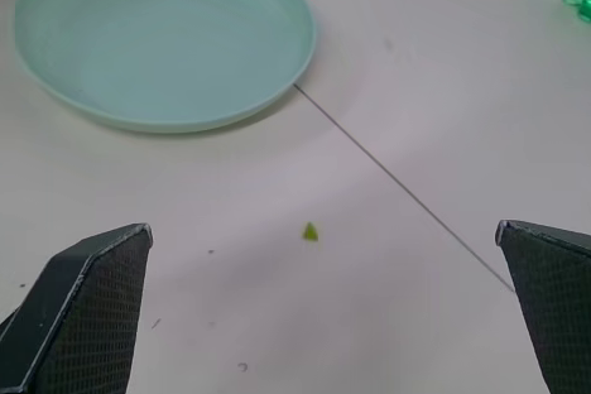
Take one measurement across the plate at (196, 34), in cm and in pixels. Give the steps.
Actual span ≈ 20.3 cm
Edge pixels: (14, 34), (315, 34)
Apparent span = 315 - 14 = 301 px
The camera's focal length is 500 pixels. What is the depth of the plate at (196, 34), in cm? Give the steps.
Depth = focal length * actual span / apparent span = 500 * 20.3 / 301 = 33.7 cm
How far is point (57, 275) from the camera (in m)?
0.073
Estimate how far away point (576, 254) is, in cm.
7.7
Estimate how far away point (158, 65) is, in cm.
33.7
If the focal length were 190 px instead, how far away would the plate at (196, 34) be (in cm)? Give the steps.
Depth = focal length * actual span / apparent span = 190 * 20.3 / 301 = 12.8 cm
